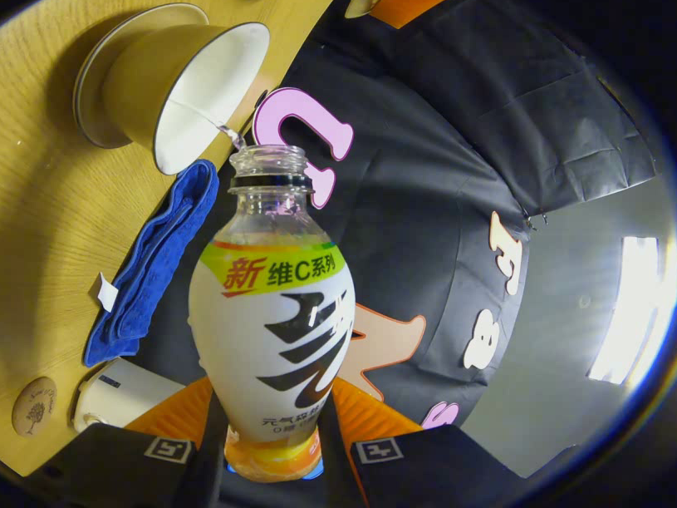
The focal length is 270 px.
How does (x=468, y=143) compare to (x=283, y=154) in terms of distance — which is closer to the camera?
(x=283, y=154)

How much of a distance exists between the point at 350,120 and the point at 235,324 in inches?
33.46

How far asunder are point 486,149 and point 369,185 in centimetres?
60.1

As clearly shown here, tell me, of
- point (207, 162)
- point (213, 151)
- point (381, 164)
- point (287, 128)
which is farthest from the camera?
point (381, 164)

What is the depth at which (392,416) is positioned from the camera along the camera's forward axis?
0.301 ft

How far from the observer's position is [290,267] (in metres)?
0.079

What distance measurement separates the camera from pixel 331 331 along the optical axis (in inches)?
3.30

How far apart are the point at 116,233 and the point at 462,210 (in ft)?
3.380

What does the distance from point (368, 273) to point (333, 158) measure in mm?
396

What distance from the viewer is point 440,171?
903 millimetres

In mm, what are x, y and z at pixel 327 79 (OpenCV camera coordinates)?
(5, -633, 691)

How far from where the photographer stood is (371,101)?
755 mm

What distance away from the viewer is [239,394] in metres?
0.080

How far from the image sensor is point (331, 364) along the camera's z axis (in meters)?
0.089

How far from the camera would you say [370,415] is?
9.3 cm

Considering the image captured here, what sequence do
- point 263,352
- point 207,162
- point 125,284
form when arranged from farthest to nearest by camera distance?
point 207,162, point 125,284, point 263,352

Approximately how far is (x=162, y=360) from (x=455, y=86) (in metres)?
1.282

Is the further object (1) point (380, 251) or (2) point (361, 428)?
(1) point (380, 251)

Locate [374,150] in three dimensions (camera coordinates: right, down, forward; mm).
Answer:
(132, -378, 816)

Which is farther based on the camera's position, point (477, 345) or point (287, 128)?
point (477, 345)

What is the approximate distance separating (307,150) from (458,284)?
0.675 meters

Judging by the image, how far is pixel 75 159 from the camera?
0.107m

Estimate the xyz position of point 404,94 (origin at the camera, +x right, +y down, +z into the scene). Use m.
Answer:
(0.274, -0.633, 0.779)
